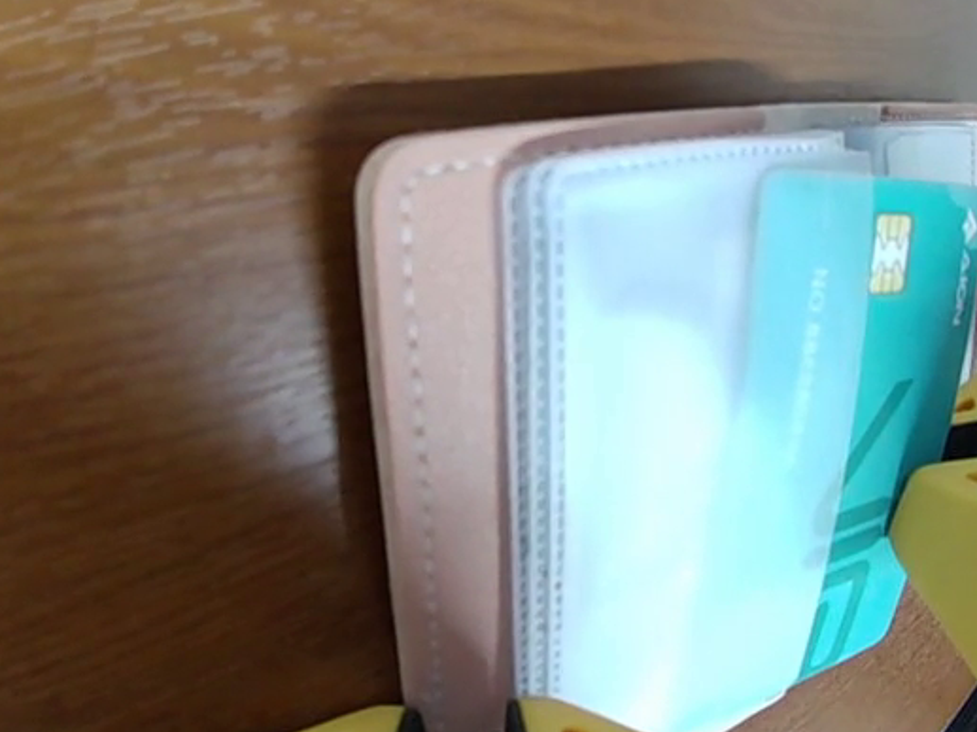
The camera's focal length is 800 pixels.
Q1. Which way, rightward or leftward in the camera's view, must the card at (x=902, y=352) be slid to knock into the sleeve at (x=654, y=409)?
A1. Leftward

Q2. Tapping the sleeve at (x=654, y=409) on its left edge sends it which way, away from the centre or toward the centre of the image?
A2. Away from the centre

